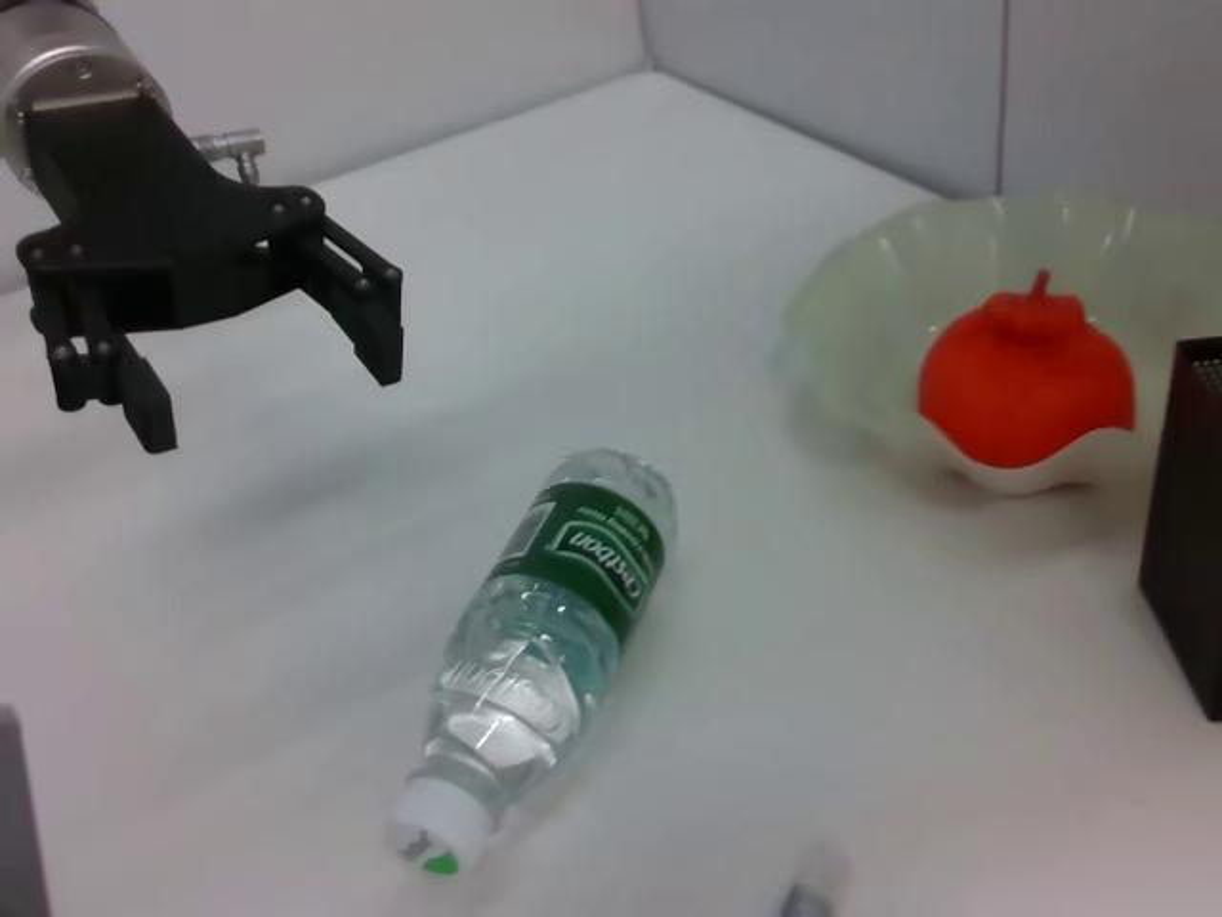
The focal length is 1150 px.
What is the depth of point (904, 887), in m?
0.37
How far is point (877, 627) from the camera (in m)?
0.46
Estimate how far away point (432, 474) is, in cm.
58.3
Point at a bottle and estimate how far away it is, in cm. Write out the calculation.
Location: (545, 629)
Endpoints: (418, 862), (642, 462)
Size in pixels = √((642 - 418)² + (862 - 462)²) = 458 px
Actual size ≈ 17.4 cm
Distance = focal length · actual size / size in pixels = 1150 · 17.4 / 458 = 43.7 cm
